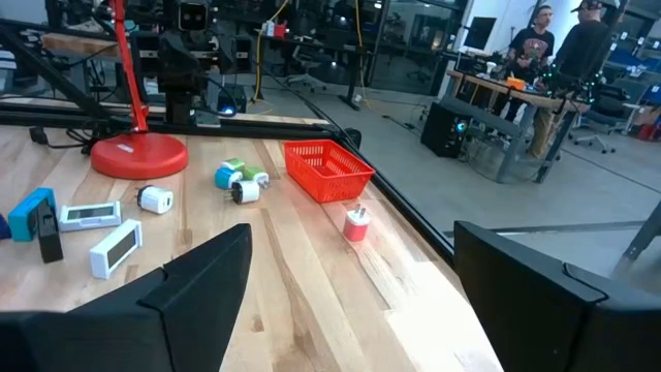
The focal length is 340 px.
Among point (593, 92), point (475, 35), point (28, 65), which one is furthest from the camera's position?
point (475, 35)

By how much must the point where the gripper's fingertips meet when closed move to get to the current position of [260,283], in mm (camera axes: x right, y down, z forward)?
(-87, 95, 273)

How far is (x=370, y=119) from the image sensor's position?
4310mm

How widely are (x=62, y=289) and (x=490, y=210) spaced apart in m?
2.764

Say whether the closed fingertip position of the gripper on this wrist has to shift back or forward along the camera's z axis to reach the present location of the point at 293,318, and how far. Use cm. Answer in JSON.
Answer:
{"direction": "forward", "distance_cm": 23.9}

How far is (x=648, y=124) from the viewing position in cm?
523.4

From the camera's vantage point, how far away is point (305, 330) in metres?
0.337

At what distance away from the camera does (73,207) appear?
1.357ft

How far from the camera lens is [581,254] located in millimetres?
2283

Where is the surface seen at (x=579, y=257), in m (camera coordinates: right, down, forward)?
(1.689, 0.497, 2.236)

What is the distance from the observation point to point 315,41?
3.928 m

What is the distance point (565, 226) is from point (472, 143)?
124.5 centimetres

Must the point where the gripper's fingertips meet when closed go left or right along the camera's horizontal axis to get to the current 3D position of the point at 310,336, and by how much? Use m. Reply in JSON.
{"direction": "left", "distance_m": 0.028}

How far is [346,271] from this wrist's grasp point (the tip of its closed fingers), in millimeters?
333

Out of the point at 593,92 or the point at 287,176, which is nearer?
the point at 287,176

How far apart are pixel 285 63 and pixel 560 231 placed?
3468 mm

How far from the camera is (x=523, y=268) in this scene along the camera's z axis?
7.4 cm

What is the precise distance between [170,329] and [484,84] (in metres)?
3.578

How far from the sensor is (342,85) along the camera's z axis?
4.735m

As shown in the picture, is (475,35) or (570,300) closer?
(570,300)

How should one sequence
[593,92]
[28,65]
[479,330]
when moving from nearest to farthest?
[479,330] < [28,65] < [593,92]

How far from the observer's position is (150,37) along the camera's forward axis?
19.39 inches

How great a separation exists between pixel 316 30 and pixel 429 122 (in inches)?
67.69

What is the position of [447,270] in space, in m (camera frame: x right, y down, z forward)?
(0.166, 0.120, 0.468)

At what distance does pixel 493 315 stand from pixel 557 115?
146.09 inches

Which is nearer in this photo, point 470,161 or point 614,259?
point 614,259

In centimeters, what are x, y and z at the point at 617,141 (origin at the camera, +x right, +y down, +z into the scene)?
(462.5, -68.1, 533.2)
